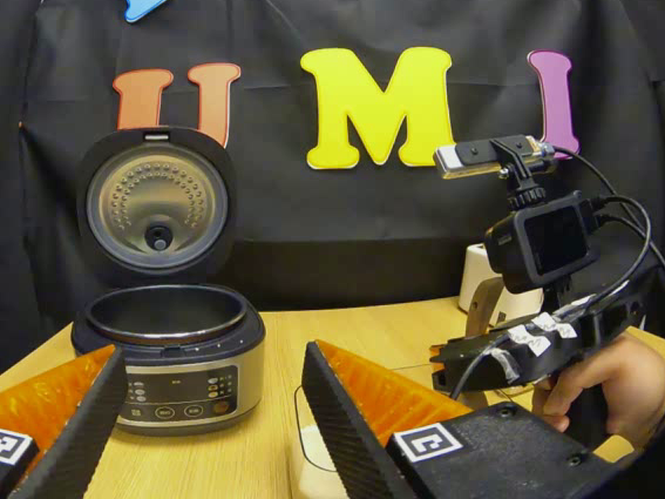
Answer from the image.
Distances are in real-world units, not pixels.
The spot at pixel (487, 213) lies at a distance from the spot at pixel (258, 122) of about 0.55 m.
Measured from the camera, the farther of the spot at pixel (133, 399) and the spot at pixel (258, 122) is the spot at pixel (258, 122).
The distance from the spot at pixel (49, 167) to the spot at pixel (32, 389) is 0.85 m.
The camera is separated from the spot at pixel (32, 389) by 0.08 m.
The scene depth at the spot at pixel (49, 167) is 0.67 m.
The spot at pixel (135, 470) appears at a camera distance of 0.27 m.
The spot at pixel (181, 350) lies at roughly 0.31 m from the camera.
Seen from the camera, the spot at pixel (487, 213) lies at a depth of 0.79 m.
